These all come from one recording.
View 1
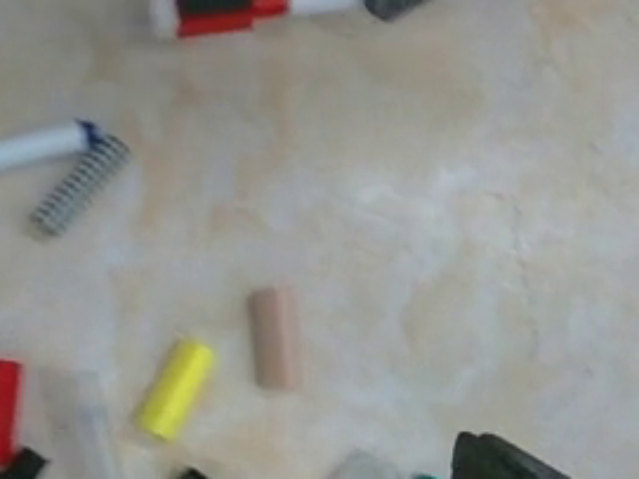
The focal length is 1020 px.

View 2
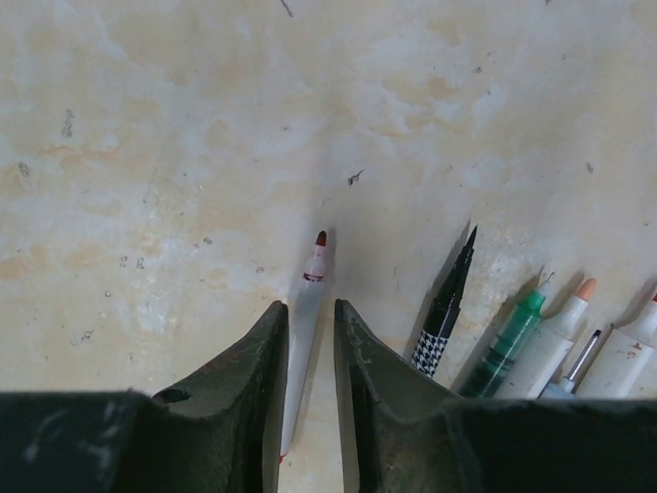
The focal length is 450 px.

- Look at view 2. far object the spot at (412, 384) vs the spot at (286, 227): The spot at (286, 227)
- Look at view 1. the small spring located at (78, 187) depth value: 30.4 cm
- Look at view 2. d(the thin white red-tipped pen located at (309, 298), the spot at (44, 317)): 10.8 cm
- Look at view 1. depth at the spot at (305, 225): 32.8 cm
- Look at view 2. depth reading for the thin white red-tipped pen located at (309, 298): 16.0 cm
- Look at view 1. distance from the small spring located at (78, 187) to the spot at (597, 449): 18.5 cm
